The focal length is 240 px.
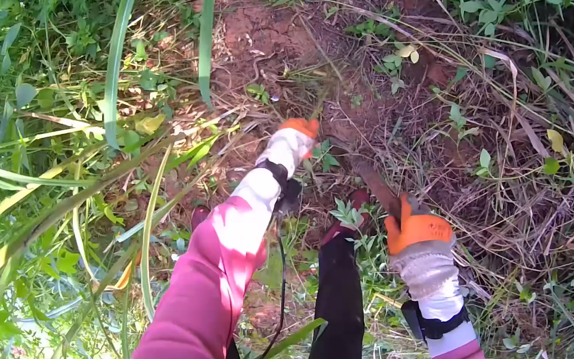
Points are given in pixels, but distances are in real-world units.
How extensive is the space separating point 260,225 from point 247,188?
2.26 inches

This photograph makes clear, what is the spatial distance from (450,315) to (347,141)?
563mm

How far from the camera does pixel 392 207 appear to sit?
1.241 ft

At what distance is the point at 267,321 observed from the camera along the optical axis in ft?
3.691

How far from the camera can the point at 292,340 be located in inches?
13.98

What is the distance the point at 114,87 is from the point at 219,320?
0.229m

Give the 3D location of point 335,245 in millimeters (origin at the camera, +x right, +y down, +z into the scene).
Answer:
(152, 208, 716)

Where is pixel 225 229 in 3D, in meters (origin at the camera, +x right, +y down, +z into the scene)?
(-0.075, 0.062, 0.283)

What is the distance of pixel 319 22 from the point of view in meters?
0.587

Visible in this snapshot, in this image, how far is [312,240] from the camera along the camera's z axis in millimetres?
819

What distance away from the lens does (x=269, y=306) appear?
3.608ft

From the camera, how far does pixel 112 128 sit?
0.565 feet

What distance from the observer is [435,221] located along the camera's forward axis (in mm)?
274

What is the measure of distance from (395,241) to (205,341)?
0.273 m

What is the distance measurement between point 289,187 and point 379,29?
0.506m

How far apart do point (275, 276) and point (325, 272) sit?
36.0 centimetres

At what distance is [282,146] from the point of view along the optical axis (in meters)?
0.410

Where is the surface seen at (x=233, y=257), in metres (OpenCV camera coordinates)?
(-0.063, 0.093, 0.266)
